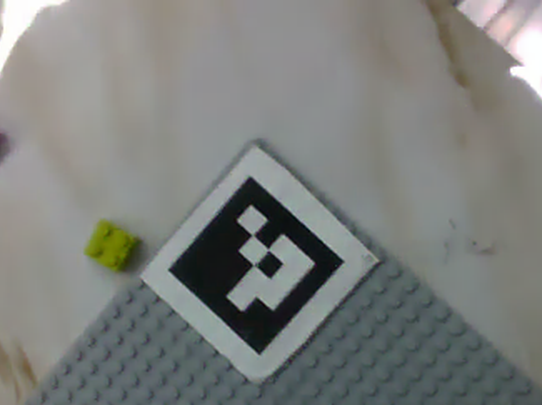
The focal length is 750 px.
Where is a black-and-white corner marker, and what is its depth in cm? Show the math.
Position in the image: (262, 260)
Edges: (199, 332), (317, 200)
Apparent size = sqrt((317 - 199)**2 + (332 - 200)**2) = 177 px
True size ~ 7.5 cm
Depth = focal length * true size / apparent size = 750 * 7.5 / 177 = 31.8 cm
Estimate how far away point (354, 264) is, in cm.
30.8
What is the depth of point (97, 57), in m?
0.337
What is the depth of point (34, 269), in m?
0.340
